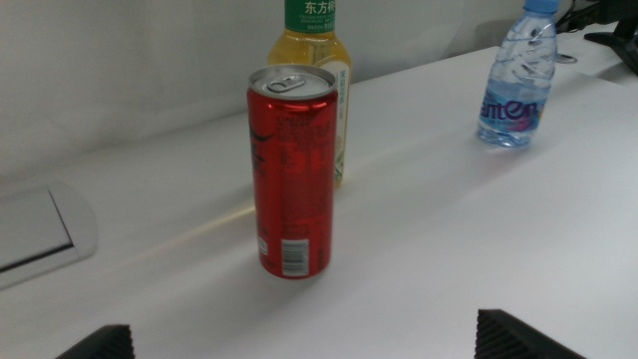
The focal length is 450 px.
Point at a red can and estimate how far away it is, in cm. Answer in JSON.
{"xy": [293, 96], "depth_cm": 24.2}
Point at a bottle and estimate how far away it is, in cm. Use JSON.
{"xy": [521, 74], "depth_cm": 45.6}
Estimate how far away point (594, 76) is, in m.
0.720
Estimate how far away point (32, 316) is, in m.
0.297
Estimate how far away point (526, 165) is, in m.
0.449
